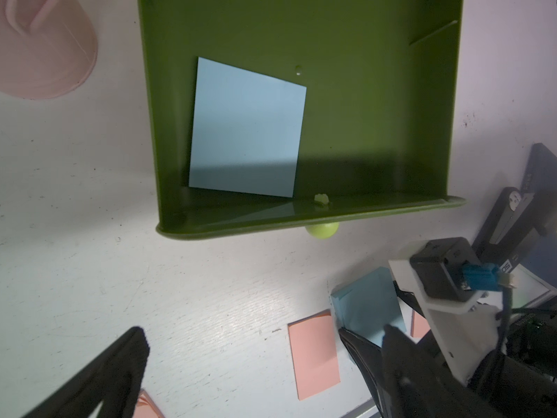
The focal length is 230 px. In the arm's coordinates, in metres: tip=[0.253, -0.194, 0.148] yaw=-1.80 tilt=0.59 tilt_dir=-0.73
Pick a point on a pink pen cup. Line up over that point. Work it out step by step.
Pink pen cup: at (18, 46)
Going straight down, the gripper lands at: (225, 267)
Offset right in the image ≈ -0.125 m
Offset up in the image ≈ 0.136 m
Image right, in the arm's axes = (cos(yaw), sin(yaw)) = (cos(-1.80), sin(-1.80)) = (-0.227, -0.974)
Image up, in the arm's axes = (-sin(yaw), cos(yaw)) = (0.974, -0.227)
Move = offset right × image right + offset up × image up = -0.125 × (-0.227, -0.974) + 0.136 × (0.974, -0.227) = (0.161, 0.091) m
New position = tip + move = (0.253, -0.194) + (0.161, 0.091) = (0.414, -0.103) m
Length of the move = √(0.161² + 0.091²) = 0.185 m
Lined up already (within 0.02 m)? 0.185 ≥ 0.02, so no
